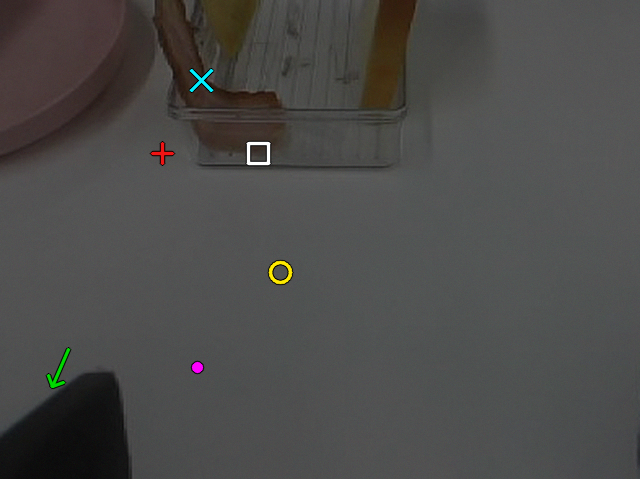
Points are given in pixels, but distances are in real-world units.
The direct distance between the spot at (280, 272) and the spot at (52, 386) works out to 122 millimetres.
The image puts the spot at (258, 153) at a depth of 474 millimetres.
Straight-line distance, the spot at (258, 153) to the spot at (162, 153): 61 millimetres.
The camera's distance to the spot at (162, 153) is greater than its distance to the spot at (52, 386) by 92 millimetres.
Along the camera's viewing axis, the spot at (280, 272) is 433 millimetres out.
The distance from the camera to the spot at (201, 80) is 462 millimetres.
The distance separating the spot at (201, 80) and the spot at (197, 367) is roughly 164 millimetres.
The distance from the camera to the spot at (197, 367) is 401 millimetres.
